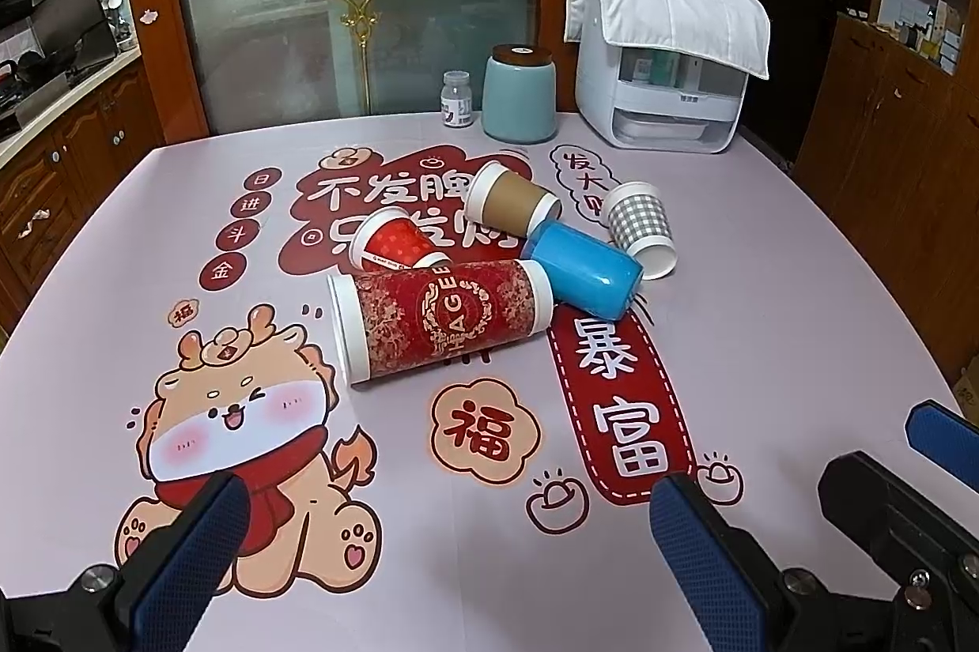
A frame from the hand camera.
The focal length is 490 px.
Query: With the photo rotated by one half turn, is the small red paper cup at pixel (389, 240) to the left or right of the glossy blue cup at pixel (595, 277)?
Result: Right
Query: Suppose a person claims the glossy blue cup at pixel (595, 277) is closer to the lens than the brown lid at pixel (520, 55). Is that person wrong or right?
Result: Right
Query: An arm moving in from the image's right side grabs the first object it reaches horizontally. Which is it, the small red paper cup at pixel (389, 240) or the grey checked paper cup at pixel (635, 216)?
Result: The grey checked paper cup
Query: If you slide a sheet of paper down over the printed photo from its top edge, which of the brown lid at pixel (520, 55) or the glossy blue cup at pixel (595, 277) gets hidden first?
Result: The brown lid
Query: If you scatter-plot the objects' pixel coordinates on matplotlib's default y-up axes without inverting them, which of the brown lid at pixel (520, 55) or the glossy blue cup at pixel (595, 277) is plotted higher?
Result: The glossy blue cup
